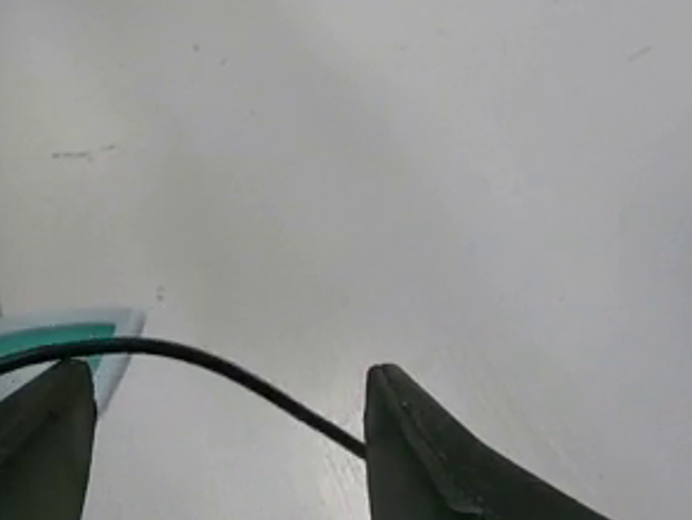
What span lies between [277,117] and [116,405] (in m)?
0.195

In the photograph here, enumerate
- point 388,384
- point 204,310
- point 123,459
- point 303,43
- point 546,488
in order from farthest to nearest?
point 303,43
point 204,310
point 123,459
point 388,384
point 546,488

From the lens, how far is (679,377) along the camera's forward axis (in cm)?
41.2

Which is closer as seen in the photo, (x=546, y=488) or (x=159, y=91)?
(x=546, y=488)

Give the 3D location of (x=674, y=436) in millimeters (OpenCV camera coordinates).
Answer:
(135, 73, 397)

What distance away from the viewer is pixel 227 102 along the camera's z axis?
1.813 ft

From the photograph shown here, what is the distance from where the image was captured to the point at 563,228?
466 mm

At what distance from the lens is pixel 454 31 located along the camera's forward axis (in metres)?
0.561

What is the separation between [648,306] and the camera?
0.434 metres

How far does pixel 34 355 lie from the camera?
0.658 ft

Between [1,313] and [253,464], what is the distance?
0.567 feet

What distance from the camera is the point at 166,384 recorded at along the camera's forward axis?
44.3 centimetres

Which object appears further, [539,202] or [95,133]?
[95,133]

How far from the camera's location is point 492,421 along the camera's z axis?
16.18 inches

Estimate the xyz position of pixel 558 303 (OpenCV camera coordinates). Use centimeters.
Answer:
(9.8, 2.0, 44.2)

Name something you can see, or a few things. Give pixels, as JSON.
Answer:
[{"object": "black cable", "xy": [199, 358]}]

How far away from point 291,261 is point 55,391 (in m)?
0.355

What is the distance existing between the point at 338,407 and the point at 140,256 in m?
0.145
